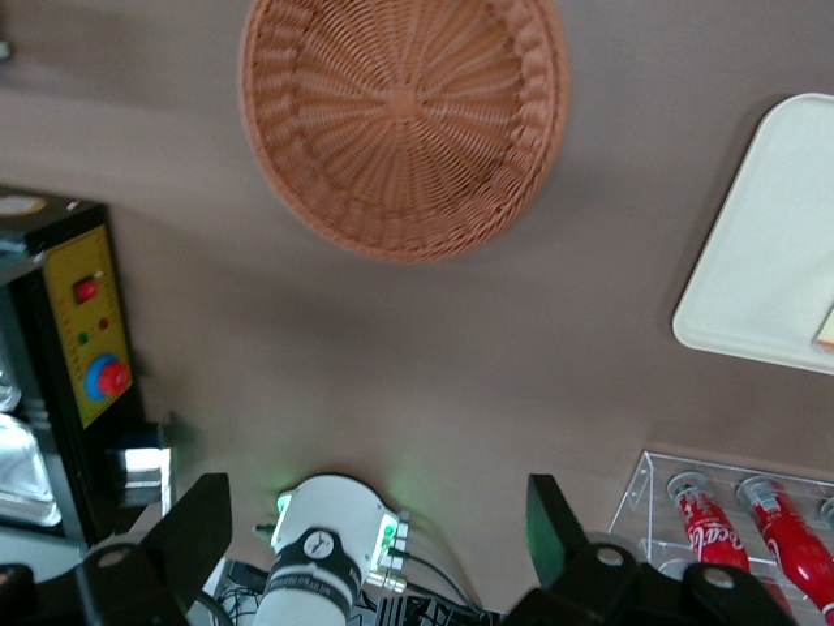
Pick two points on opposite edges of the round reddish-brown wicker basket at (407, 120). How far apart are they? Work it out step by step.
Actual size ≈ 29.1 cm
Edge pixels: (249, 131), (562, 131)
Size in the image = 562 - 249 = 313 px
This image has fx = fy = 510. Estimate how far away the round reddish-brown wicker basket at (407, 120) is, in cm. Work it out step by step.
Depth = focal length · actual size / size in the image = 510 · 29.1 / 313 = 47.4 cm
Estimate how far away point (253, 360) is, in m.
0.67
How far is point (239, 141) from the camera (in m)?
0.54
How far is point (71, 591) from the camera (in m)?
0.10
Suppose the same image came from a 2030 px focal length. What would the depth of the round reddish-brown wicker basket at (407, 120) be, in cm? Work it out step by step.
Depth = focal length · actual size / size in the image = 2030 · 29.1 / 313 = 188.7 cm
